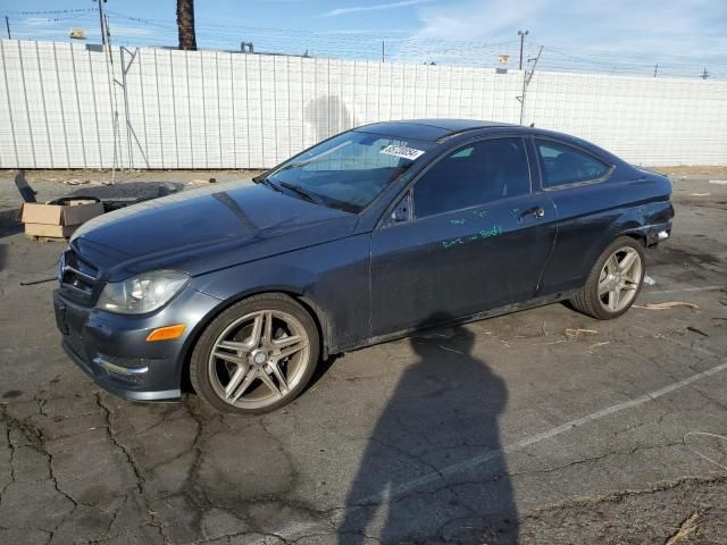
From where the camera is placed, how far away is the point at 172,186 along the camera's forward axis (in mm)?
10680

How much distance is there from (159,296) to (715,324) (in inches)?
185

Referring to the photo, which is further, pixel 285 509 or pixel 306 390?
pixel 306 390

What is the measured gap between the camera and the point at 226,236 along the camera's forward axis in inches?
134

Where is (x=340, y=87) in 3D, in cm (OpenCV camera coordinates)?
(-55, -432, 1374)

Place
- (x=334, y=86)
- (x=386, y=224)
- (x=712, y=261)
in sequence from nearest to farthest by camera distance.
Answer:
1. (x=386, y=224)
2. (x=712, y=261)
3. (x=334, y=86)

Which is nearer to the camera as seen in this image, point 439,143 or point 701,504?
point 701,504

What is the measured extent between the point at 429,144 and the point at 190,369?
2205 mm

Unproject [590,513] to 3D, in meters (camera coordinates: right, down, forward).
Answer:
(1.07, 1.14, 2.76)

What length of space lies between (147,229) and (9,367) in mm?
1463

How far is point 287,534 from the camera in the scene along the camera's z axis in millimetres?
2564

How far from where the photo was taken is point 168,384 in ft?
10.5

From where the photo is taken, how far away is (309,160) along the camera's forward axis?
478cm

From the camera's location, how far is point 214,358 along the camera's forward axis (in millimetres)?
3271

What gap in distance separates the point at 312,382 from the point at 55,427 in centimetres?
153

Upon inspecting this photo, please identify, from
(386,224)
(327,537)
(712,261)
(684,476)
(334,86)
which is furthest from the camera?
(334,86)

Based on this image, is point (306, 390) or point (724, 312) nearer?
point (306, 390)

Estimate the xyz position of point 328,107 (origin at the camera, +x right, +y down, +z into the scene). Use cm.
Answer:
(-81, -388, 1377)

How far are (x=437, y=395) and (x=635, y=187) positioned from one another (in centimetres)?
270

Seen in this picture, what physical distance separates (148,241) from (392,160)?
1736 mm

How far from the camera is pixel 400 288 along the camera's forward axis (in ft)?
12.4

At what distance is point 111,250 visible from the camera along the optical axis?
336cm

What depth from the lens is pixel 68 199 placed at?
24.2 feet
